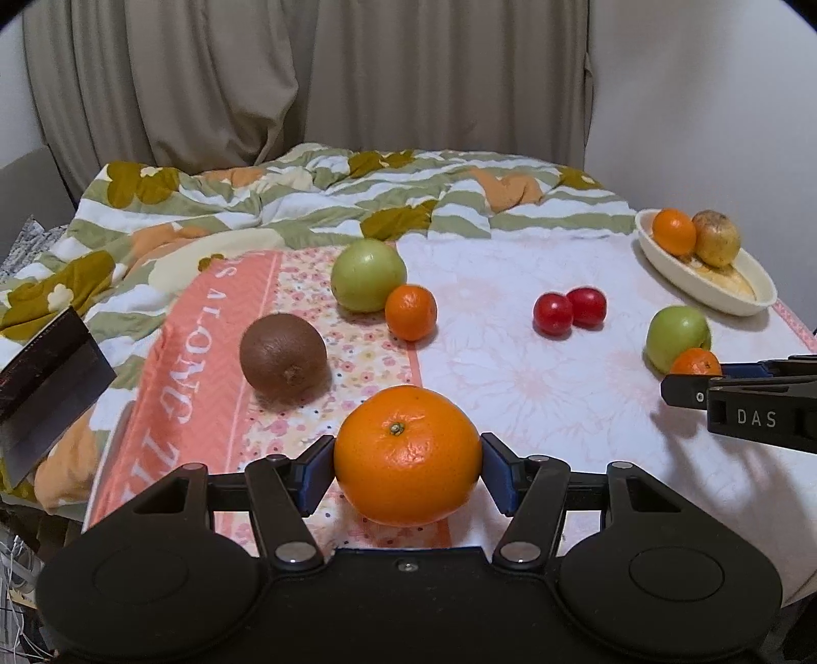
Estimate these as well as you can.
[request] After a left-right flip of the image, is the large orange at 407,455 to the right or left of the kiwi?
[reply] left
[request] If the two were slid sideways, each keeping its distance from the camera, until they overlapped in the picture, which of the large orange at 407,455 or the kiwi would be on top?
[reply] the large orange
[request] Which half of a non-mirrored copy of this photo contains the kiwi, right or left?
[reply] left
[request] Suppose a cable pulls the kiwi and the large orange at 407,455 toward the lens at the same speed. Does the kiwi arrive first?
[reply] no
